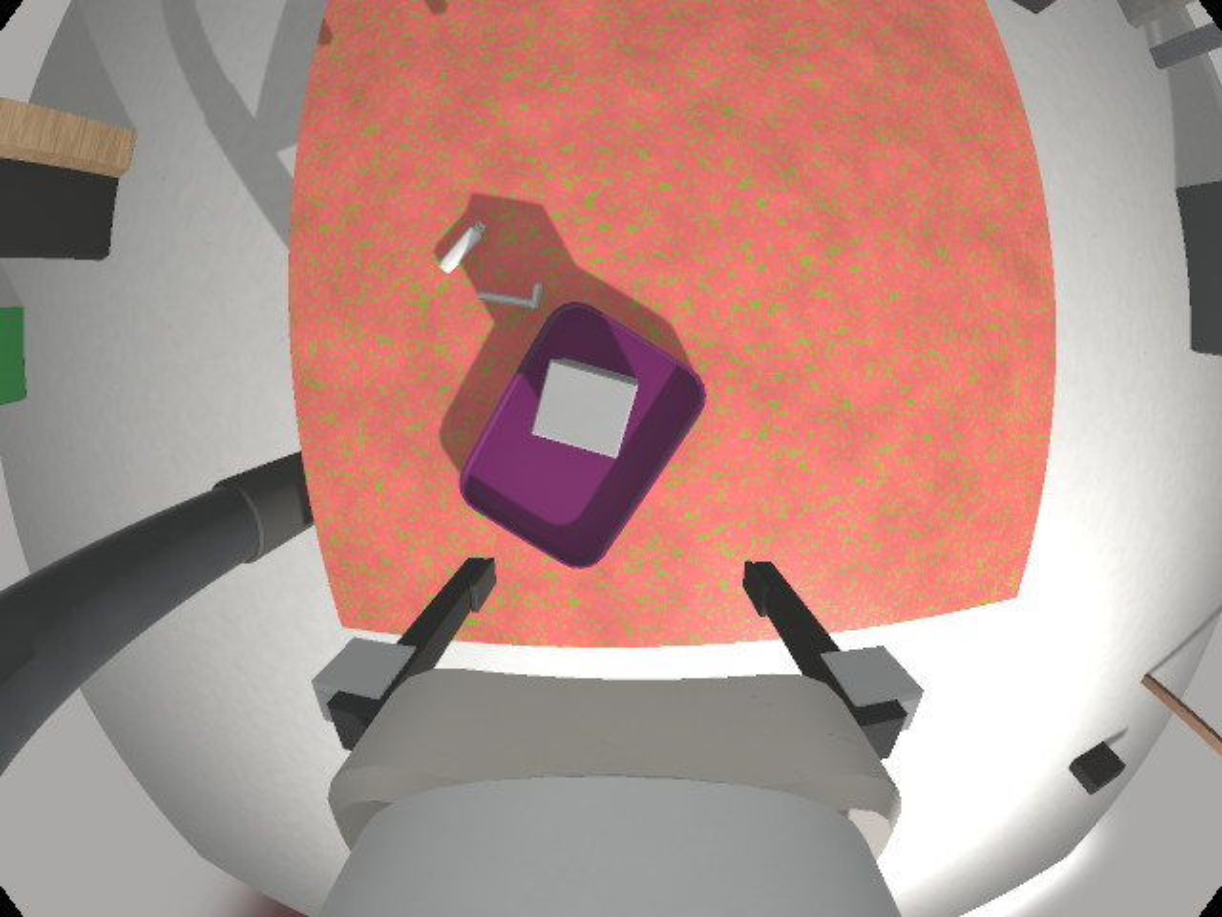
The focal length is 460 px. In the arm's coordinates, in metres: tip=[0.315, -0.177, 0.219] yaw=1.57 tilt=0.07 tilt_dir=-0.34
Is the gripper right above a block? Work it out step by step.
Block: at (585, 405)
Spot straight below the gripper: (627, 457)
Error right in the picture ≈ -0.023 m
Error up in the picture ≈ 0.045 m
Picture right, in the arm's axes = (cos(yaw), sin(yaw)) = (cos(1.57), sin(1.57)) = (0.001, 1.000)
Picture up, in the arm's axes = (-sin(yaw), cos(yaw)) = (-1.000, 0.001)
Move = error right × picture right + error up × picture up = -0.023 × (0.001, 1.000) + 0.045 × (-1.000, 0.001) = (-0.045, -0.023) m
New position = tip + move = (0.315, -0.177) + (-0.045, -0.023) = (0.270, -0.200) m
Distance to move = √((-0.045)² + (-0.023)²) = 0.051 m
Lined up (within 0.02 m)? 0.051 ≥ 0.02, so no
